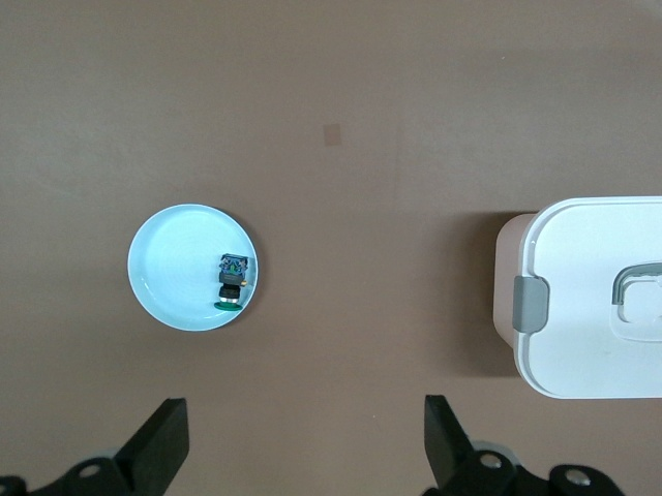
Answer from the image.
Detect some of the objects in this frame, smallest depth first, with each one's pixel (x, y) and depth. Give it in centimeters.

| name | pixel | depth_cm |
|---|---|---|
| white plastic storage box | [578, 281] | 44.1 |
| small toy figure | [233, 268] | 56.1 |
| light blue plate | [174, 259] | 58.0 |

